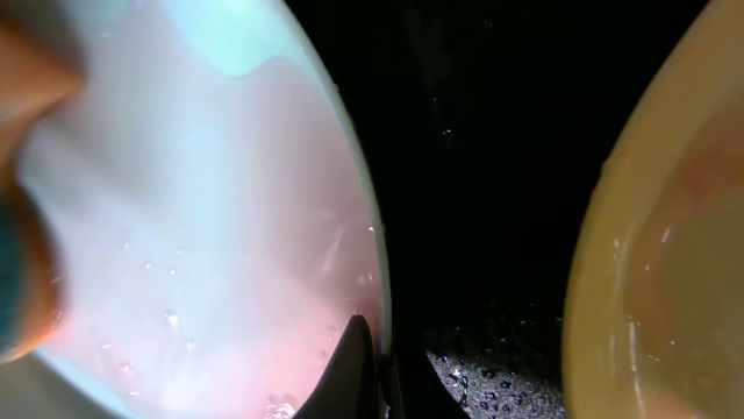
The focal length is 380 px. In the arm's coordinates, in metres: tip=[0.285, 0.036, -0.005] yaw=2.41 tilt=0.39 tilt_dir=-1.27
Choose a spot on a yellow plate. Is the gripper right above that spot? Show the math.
Yellow plate: pixel (673, 268)
Going straight down, the gripper lands at: (367, 346)
Offset right in the picture: about 0.062 m
Offset up in the picture: about 0.027 m
Picture right, in the arm's axes = (cos(yaw), sin(yaw)) = (cos(2.41), sin(2.41)) = (-0.744, 0.668)
Picture up, in the arm's axes = (-sin(yaw), cos(yaw)) = (-0.668, -0.744)
Move = offset right * picture right + offset up * picture up = 0.062 * (-0.744, 0.668) + 0.027 * (-0.668, -0.744) = (-0.064, 0.021) m
Goal = tip + move = (0.285, 0.036) + (-0.064, 0.021) = (0.221, 0.057) m
Length of the move = sqrt((-0.064)^2 + 0.021^2) = 0.067 m
Lined up (within 0.02 m)? 0.067 >= 0.02, so no
